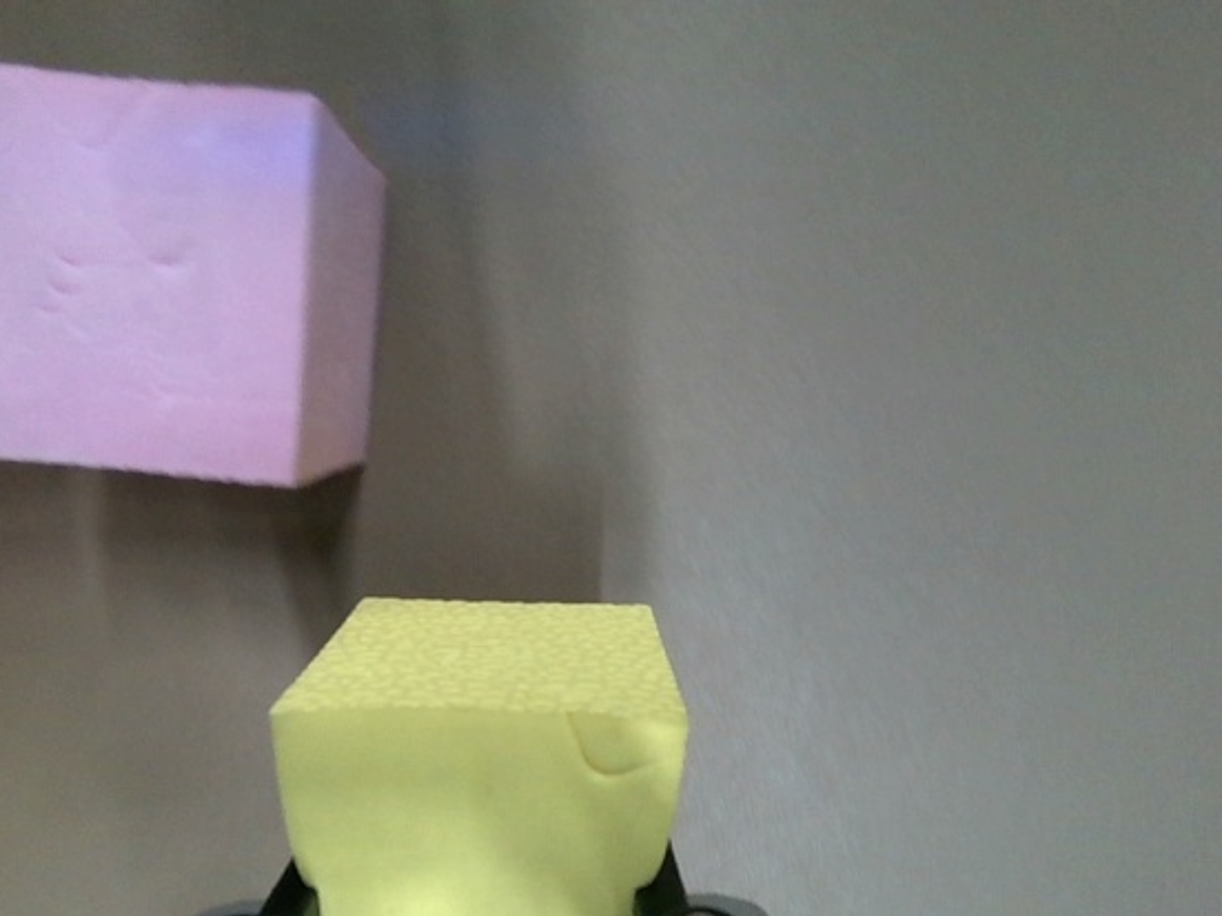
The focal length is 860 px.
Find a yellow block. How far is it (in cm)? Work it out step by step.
Location: (480, 755)
Endpoints: (289, 831), (668, 831)
Apparent size = 668 - 289 = 379 px
Physical size ≈ 5.5 cm
Depth = focal length * physical size / apparent size = 860 * 5.5 / 379 = 12.5 cm
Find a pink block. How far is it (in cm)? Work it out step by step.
Location: (165, 245)
Endpoints: (135, 469), (172, 85)
Apparent size = sqrt((172 - 135)^2 + (469 - 85)^2) = 386 px
Physical size ≈ 6.4 cm
Depth = focal length * physical size / apparent size = 860 * 6.4 / 386 = 14.3 cm
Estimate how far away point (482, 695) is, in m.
0.125
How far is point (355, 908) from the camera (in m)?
0.126
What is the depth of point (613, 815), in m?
0.122
